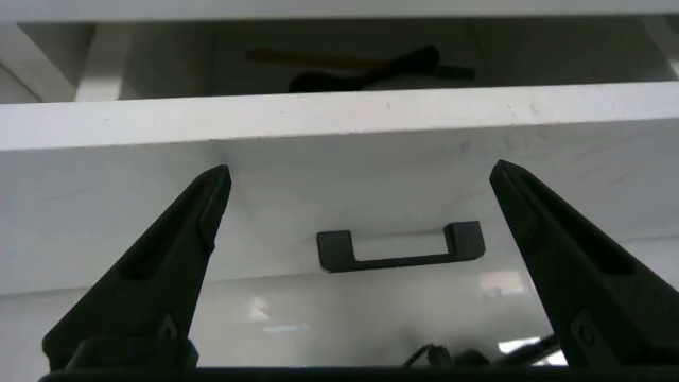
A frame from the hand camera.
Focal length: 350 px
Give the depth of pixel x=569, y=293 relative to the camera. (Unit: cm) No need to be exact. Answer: 9 cm.
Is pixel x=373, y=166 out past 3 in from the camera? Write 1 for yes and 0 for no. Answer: 1
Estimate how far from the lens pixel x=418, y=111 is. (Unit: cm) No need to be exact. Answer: Close to 13 cm.
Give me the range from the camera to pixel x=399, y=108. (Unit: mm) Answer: Estimated at 130 mm.
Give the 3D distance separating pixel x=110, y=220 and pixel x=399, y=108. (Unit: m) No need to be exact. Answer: About 0.14 m apart.
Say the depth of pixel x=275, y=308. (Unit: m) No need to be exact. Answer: Approximately 0.26 m.
